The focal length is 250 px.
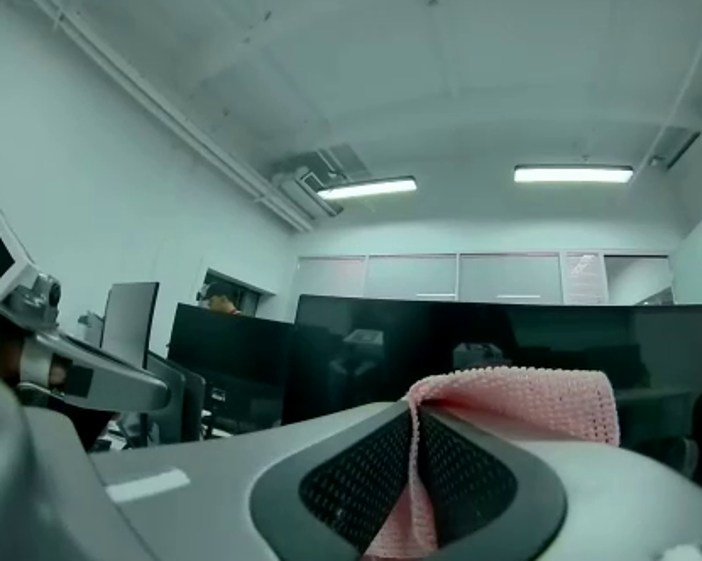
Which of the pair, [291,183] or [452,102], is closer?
[452,102]

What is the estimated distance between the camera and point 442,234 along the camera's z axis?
9.649 ft

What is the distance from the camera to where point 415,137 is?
110.37 inches

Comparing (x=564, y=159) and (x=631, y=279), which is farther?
(x=564, y=159)

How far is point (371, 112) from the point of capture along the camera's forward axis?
101.22 inches

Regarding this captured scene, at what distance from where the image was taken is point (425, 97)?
2.195m

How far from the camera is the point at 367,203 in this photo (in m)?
3.461

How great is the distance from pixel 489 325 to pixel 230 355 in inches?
37.09

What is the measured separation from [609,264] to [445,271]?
1916 mm

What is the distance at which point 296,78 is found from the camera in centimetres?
228.6

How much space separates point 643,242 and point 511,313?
340.1 cm

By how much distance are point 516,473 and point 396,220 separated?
343.3 cm

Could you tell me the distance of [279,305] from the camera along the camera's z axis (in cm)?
385.9

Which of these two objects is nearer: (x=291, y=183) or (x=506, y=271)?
(x=506, y=271)

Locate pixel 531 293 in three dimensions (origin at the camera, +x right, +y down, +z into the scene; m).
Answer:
(1.881, 0.143, 2.222)

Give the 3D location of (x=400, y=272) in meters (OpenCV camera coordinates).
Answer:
(0.592, -0.094, 3.066)

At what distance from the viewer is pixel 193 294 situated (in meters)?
2.843
